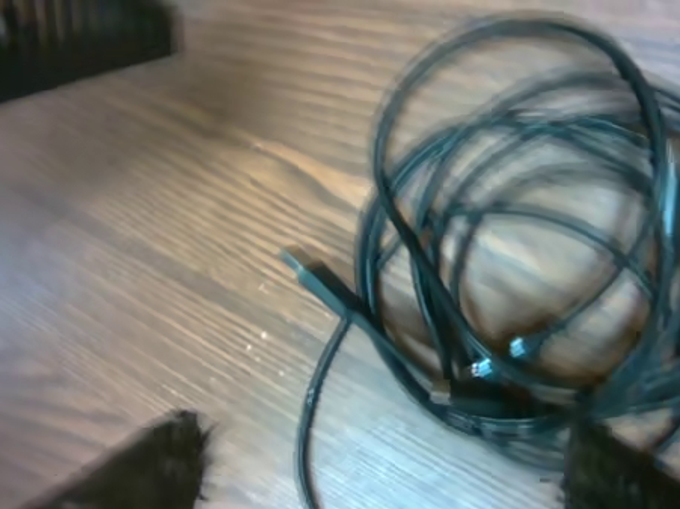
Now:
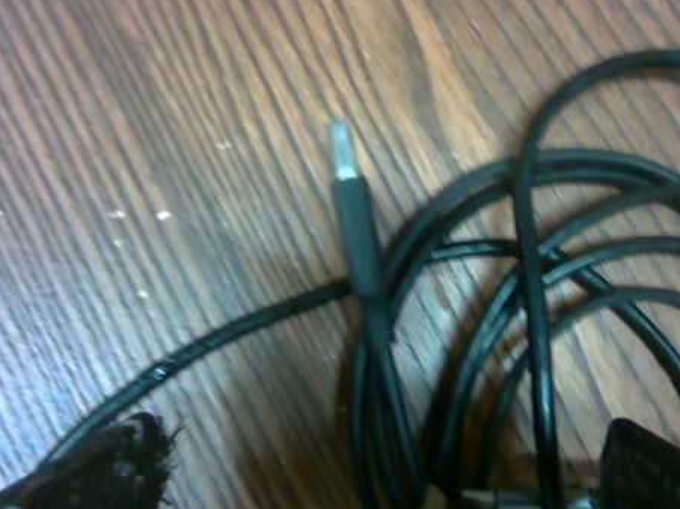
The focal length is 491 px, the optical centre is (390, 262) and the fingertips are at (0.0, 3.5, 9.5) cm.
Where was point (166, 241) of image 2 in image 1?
[272, 345]
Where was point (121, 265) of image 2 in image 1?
[264, 367]
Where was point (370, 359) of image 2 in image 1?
[373, 338]
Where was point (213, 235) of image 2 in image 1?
[287, 328]
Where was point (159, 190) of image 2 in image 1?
[254, 325]
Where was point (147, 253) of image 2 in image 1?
[269, 355]
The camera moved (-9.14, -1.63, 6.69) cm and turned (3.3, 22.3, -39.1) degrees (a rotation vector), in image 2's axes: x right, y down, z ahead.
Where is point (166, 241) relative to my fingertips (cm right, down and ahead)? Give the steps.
Match in image 1: (272, 345)
Lens distortion: small
With the camera's turn undone = (272, 345) rotated by (-3.3, -22.3, 39.1) degrees = (5, 206)
Shift in x = 5 - 166 = -161 px
Pixels from centre = 5 - 390 = -385 px
Depth = (focal length * move right - pixels from centre * move ahead) / shift = (491 * (-9.14) - (-385) * 6.69) / (-161) = (-4487.74 - (-2575.65)) / (-161) = -1912.09 / (-161) = 11.9 cm
Right of the camera = (x - centre x) * depth / focal length = (166 - 390) * 11.9 / 491 = -5.4 cm
Down from the camera = (y - centre y) * depth / focal length = (241 - 262) * 11.9 / 491 = -0.5 cm
From the fingertips = (right, down, depth) - fingertips = (-5.4, -0.5, 11.9) - (0.0, 3.5, 9.5) = (-5.4, -4.0, 2.4) cm
Would closing now pinch that exact spot? no
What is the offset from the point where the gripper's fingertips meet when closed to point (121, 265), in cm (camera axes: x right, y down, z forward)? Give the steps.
Match in image 1: (264, 367)
Lens distortion: small
With the camera's turn undone = (264, 367) rotated by (-3.3, -22.3, 39.1) degrees = (-25, 220)
Shift in x = -25 - 121 = -146 px
Pixels from centre = -25 - 390 = -415 px
Depth = (focal length * move right - pixels from centre * move ahead) / shift = (491 * (-9.14) - (-415) * 6.69) / (-146) = (-4487.74 - (-2776.35)) / (-146) = -1711.39 / (-146) = 11.7 cm
Right of the camera = (x - centre x) * depth / focal length = (121 - 390) * 11.7 / 491 = -6.4 cm
Down from the camera = (y - centre y) * depth / focal length = (265 - 262) * 11.7 / 491 = 0.1 cm
From the fingertips = (right, down, depth) - fingertips = (-6.4, 0.1, 11.7) - (0.0, 3.5, 9.5) = (-6.4, -3.4, 2.2) cm
Would closing now pinch that exact spot? no
